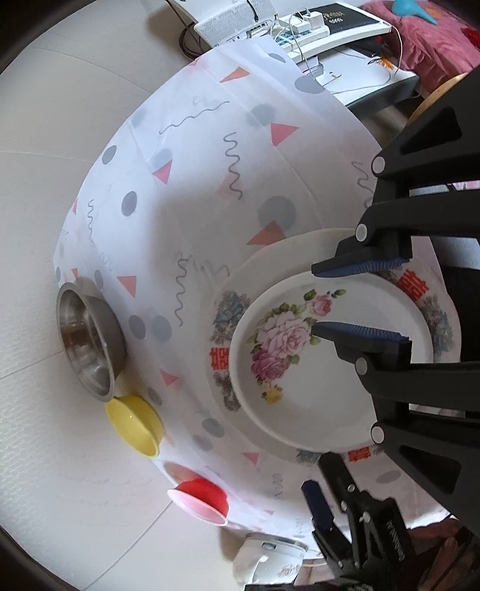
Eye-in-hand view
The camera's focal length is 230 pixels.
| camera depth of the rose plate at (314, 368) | 17.5 cm |
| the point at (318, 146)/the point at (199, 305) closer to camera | the point at (318, 146) |
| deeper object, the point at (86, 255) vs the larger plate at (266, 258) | the point at (86, 255) |
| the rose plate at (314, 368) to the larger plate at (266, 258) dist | 9.6 cm |
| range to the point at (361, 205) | 14.5 cm |
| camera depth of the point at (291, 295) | 15.3 cm |
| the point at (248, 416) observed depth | 18.1 cm |
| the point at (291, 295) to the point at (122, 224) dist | 21.6 cm |
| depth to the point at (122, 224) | 22.7 cm |
